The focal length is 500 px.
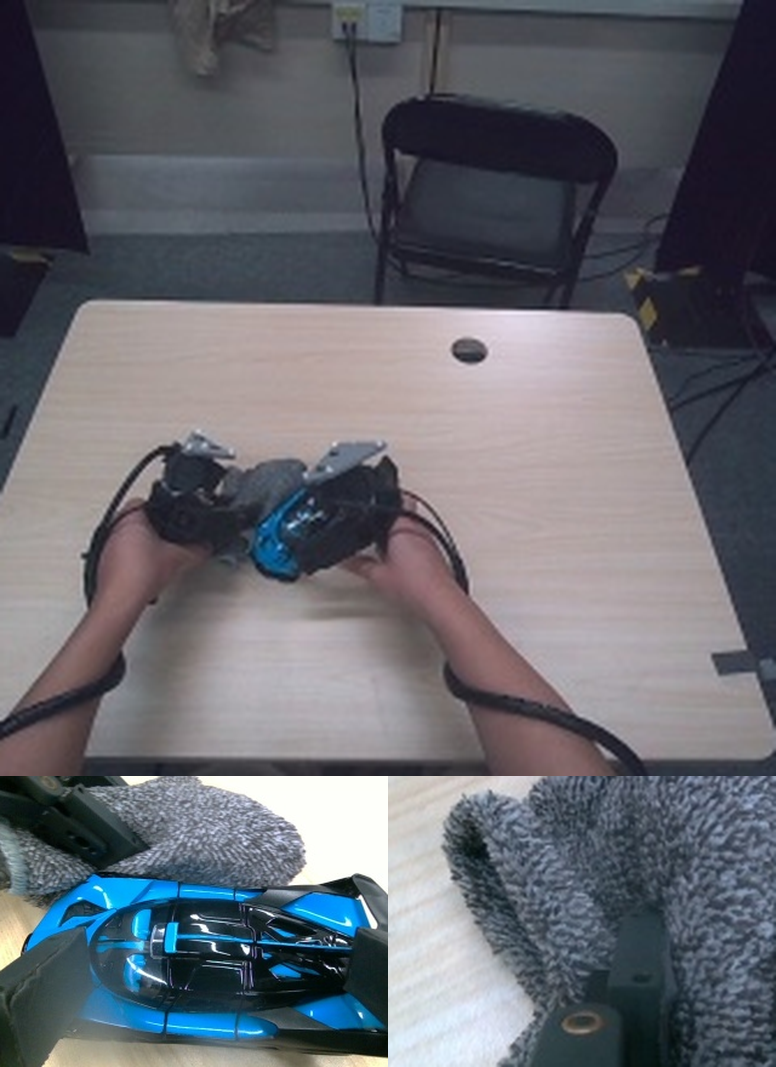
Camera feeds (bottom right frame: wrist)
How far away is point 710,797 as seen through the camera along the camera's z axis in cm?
7.9

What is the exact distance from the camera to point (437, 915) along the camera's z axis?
12.9cm

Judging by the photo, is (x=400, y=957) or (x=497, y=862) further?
(x=400, y=957)

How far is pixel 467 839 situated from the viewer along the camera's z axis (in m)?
0.10

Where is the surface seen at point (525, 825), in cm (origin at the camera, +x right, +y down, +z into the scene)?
(-1.0, -1.8, 9.5)

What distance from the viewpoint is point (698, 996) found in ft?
0.24

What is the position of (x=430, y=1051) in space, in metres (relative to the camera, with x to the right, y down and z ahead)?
(-0.033, 0.029, 0.118)

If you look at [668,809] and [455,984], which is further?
[455,984]

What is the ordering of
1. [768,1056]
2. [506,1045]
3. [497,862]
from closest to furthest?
[768,1056]
[497,862]
[506,1045]

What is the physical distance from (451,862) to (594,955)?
0.05m

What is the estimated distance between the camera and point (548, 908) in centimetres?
8.9

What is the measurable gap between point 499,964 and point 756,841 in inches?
2.71

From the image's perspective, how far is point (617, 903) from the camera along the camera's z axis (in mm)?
93

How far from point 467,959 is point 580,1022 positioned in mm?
63

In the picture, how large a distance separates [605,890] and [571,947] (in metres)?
0.01

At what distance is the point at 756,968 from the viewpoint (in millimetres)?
72

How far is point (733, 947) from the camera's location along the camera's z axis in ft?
0.24

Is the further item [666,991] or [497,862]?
[497,862]

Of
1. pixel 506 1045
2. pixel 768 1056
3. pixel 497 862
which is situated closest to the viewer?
pixel 768 1056

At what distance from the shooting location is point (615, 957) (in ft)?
0.25

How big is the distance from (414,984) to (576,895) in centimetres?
5.3

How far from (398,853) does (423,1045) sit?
0.05 metres

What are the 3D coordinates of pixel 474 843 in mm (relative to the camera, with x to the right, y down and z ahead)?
(-21, -16, 106)
